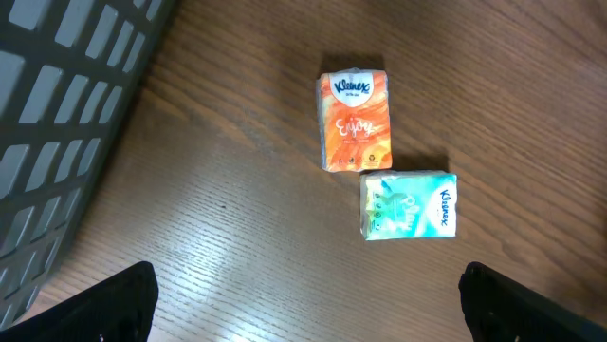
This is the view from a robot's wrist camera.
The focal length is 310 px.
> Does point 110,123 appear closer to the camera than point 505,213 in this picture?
yes
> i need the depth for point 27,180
Point 27,180 sits about 15.1 centimeters away.
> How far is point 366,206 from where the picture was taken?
Estimated at 24.2 centimeters.
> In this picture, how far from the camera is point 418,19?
Looks like 25.6 centimeters.
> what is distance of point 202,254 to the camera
Depth: 26.0 centimeters.
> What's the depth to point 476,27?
26.1 centimeters.
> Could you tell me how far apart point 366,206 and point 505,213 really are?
It comes to 14.0 centimeters.
